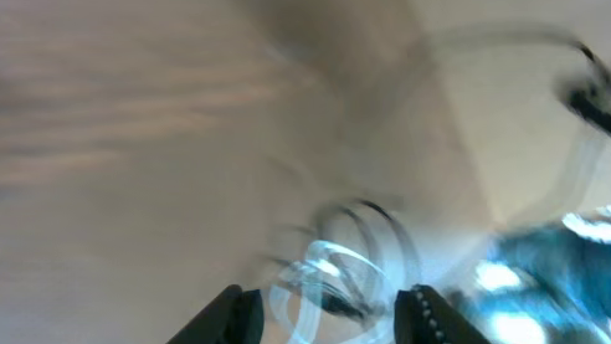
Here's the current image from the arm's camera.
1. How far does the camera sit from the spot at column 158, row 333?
0.28m
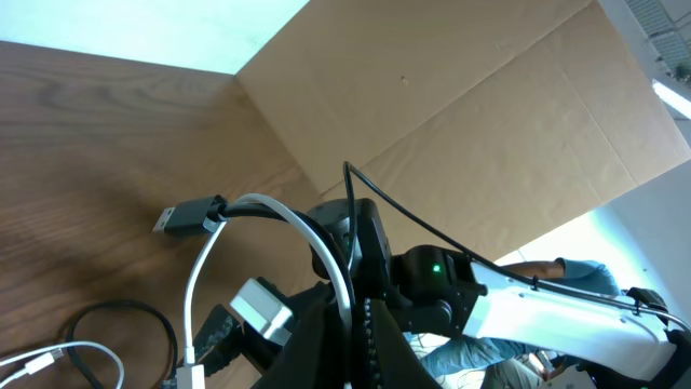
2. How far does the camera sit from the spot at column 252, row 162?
0.78m
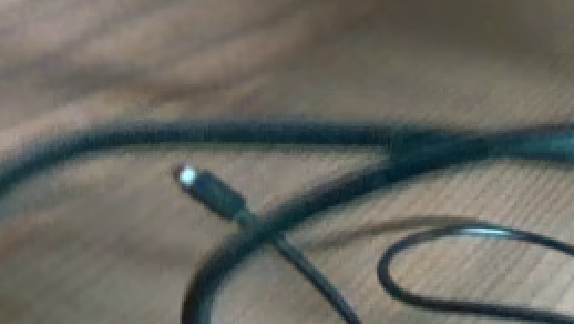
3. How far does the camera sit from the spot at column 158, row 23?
0.32m
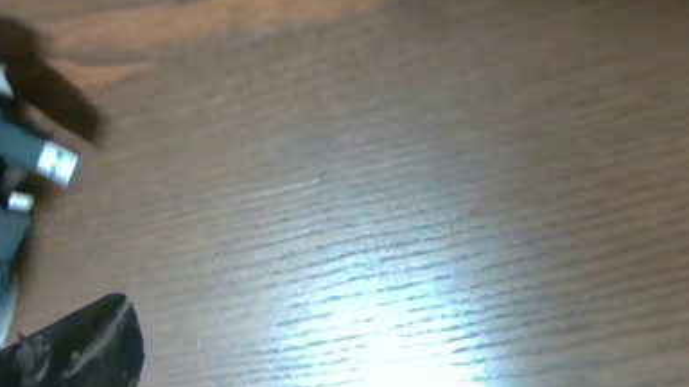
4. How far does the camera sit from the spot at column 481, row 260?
0.22m
